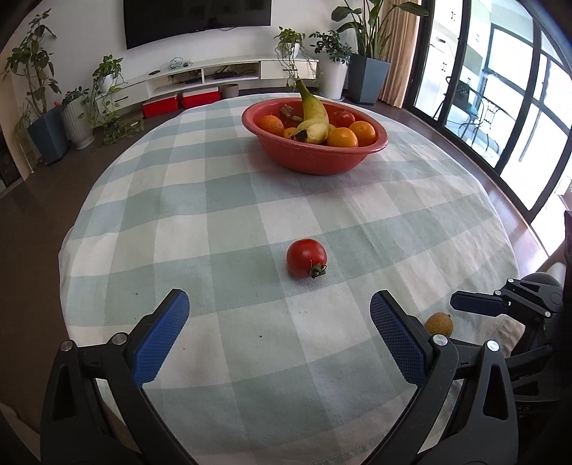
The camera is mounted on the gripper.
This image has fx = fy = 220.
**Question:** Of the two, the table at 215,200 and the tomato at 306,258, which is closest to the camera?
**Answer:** The tomato.

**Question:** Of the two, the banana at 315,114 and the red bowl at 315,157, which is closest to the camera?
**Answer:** The red bowl.

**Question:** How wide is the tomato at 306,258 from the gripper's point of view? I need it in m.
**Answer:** 0.032 metres.

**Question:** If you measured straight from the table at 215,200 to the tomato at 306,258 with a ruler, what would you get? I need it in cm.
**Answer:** 12.6 centimetres.

